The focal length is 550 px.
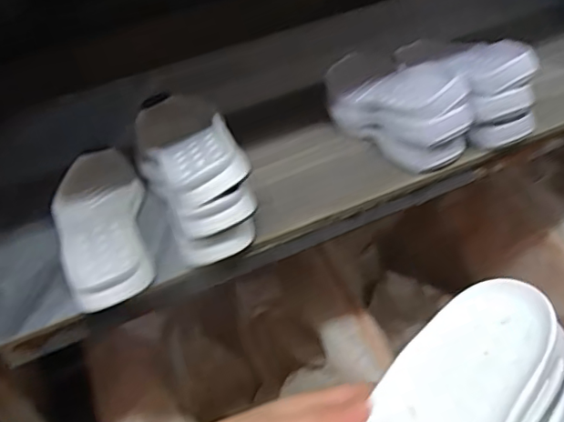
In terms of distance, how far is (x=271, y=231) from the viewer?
66.7cm

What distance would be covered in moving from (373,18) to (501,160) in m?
0.589

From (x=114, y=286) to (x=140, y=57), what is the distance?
1.344 metres

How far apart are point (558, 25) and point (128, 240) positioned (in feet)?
2.690

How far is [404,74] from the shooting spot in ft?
2.473

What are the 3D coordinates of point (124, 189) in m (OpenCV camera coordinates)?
(-0.215, -0.029, 0.774)

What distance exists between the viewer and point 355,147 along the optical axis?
30.43 inches

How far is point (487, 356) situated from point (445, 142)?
0.370m

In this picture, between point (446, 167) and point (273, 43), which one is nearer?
point (446, 167)

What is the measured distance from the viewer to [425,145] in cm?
65.7

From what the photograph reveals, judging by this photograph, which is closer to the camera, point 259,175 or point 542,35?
point 259,175

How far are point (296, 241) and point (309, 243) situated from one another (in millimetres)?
17

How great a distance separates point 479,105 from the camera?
0.671m

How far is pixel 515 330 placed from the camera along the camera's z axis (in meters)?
0.349

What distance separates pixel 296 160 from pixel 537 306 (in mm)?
472

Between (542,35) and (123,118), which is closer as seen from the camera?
(542,35)

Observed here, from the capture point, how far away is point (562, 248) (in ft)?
3.581

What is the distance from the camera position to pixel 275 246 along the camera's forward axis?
0.668 meters

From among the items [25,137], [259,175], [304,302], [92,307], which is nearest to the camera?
[92,307]

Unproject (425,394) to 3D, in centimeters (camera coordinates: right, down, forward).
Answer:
(8.8, 11.3, 32.8)

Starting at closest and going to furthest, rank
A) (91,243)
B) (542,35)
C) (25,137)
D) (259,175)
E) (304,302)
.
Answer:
(91,243) < (259,175) < (542,35) < (25,137) < (304,302)

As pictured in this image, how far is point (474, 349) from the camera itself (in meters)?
0.348

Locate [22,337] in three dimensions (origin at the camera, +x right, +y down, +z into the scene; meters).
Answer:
(-0.276, 0.136, 0.605)
